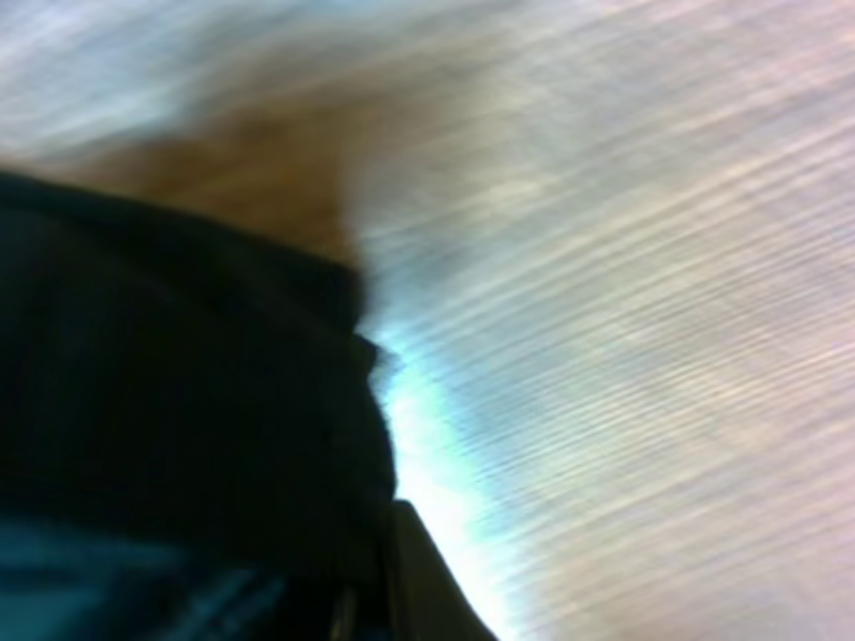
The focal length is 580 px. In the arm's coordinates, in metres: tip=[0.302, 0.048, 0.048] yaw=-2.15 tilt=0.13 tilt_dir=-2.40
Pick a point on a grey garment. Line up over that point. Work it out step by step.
Grey garment: at (81, 599)
Where the gripper would land: (344, 374)
Offset right in the image ≈ -0.074 m
Offset up in the image ≈ -0.065 m
Image right, in the arm's axes = (cos(yaw), sin(yaw)) = (cos(-2.15), sin(-2.15)) = (-0.547, -0.837)
Image up, in the arm's axes = (-sin(yaw), cos(yaw)) = (0.837, -0.547)
Move = offset right × image right + offset up × image up = -0.074 × (-0.547, -0.837) + (-0.065) × (0.837, -0.547) = (-0.014, 0.097) m
Target = tip + move = (0.302, 0.048) + (-0.014, 0.097) = (0.288, 0.145) m
Distance to move = √((-0.014)² + 0.097²) = 0.098 m
Lined up before moving (within 0.02 m)? 0.098 ≥ 0.02, so no
